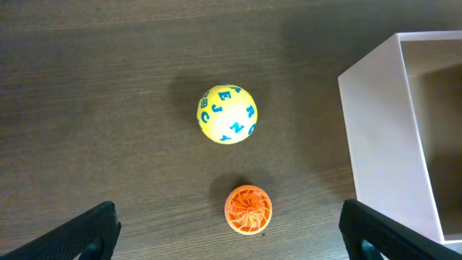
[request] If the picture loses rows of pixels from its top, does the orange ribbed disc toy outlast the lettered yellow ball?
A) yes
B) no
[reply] A) yes
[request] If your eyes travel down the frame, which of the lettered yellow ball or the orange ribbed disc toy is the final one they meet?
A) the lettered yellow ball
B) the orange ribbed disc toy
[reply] B) the orange ribbed disc toy
